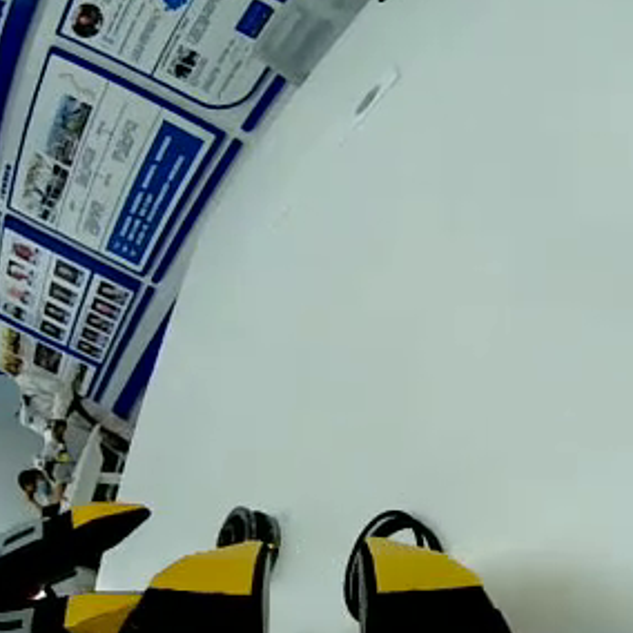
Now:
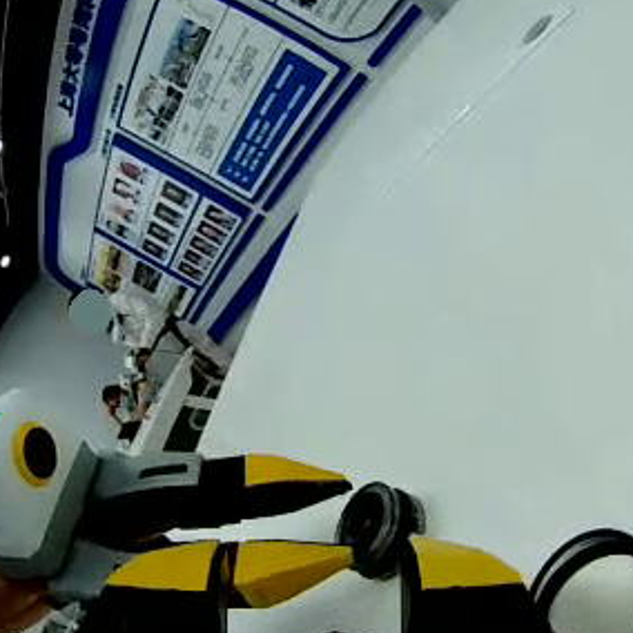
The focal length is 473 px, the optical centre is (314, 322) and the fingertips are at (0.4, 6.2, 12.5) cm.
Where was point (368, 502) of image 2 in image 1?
[235, 525]
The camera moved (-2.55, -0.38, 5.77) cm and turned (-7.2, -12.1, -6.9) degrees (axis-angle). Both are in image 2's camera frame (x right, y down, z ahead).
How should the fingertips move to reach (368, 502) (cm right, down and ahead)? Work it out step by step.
Match in image 1: (235, 525)
Lens distortion: too large to triangulate
Depth ≈ 19.4 cm
Right of the camera ≈ 2.4 cm
Down from the camera ≈ 7.8 cm
Offset = (right, down, depth) - fingertips = (2.4, 7.8, 19.4) - (0.4, 6.2, 12.5) = (2.0, 1.6, 6.9) cm
Between the fingers? no
